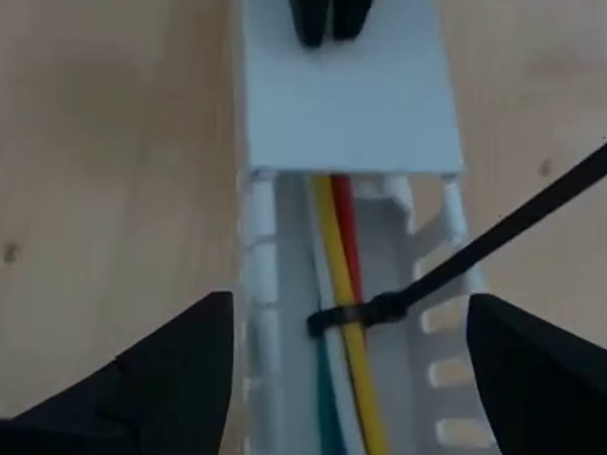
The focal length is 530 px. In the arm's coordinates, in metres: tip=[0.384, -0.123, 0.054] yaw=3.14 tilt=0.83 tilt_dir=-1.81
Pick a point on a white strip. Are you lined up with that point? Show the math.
White strip: pixel (333, 336)
Going straight down, the gripper lands at: (299, 354)
Gap right in the picture ~ 0.008 m
Gap up in the picture ~ 0.004 m
Picture right, in the arm's axes = (cos(yaw), sin(yaw)) = (cos(3.14), sin(3.14)) = (-1.000, 0.002)
Picture up, in the arm's axes = (-sin(yaw), cos(yaw)) = (-0.002, -1.000)
Move = gap right * picture right + gap up * picture up = 0.008 * (-1.000, 0.002) + 0.004 * (-0.002, -1.000) = (-0.008, -0.004) m
Goal = tip + move = (0.384, -0.123) + (-0.008, -0.004) = (0.376, -0.127) m
Length of the move = sqrt((-0.008)**2 + (-0.004)**2) = 0.009 m
Lined up (within 0.02 m)? 0.009 < 0.02, so yes
